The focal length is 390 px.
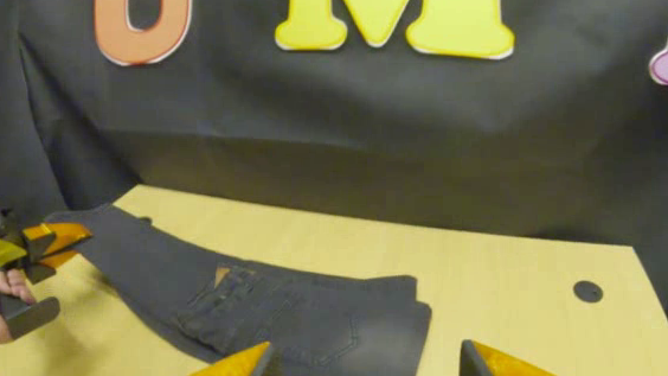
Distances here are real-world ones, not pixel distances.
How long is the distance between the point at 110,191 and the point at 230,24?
66.8cm

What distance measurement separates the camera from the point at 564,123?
0.489m

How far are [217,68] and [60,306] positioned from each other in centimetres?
57.4

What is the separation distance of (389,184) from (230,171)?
0.340 m

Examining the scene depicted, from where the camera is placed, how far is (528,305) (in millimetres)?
500

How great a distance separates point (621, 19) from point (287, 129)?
0.584 meters

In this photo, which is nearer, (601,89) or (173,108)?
(601,89)

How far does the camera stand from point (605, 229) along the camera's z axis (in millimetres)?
566

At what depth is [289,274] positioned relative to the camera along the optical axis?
597 millimetres

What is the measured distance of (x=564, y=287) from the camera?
1.708 feet

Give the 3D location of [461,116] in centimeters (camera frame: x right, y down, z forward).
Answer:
(19.1, -12.4, 54.3)

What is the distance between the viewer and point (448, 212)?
676mm

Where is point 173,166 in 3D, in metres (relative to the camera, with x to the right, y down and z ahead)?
(-0.379, -0.058, 0.839)

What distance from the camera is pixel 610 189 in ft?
1.704

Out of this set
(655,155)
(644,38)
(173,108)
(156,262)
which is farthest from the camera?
(173,108)

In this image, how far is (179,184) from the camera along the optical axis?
2.897ft

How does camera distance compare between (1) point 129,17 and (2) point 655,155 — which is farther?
(1) point 129,17
